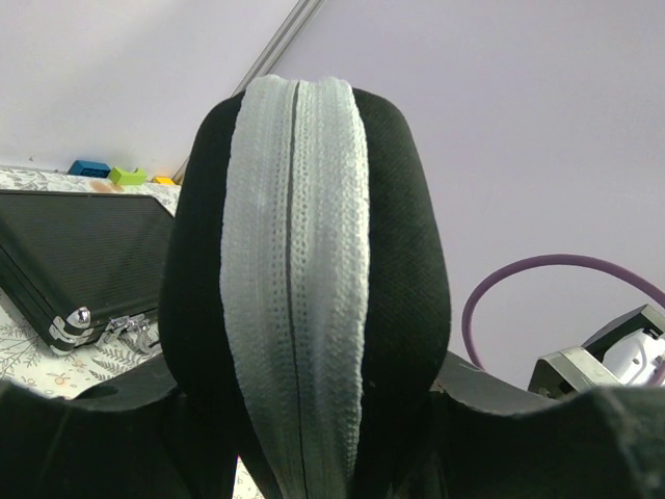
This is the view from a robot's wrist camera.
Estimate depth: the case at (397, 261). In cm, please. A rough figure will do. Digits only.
8

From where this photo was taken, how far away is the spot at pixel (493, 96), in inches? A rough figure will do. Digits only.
32

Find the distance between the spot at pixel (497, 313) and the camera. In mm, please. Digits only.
851

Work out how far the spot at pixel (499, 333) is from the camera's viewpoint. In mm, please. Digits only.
852

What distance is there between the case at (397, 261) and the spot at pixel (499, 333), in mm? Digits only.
848

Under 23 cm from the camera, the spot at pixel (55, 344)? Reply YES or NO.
NO

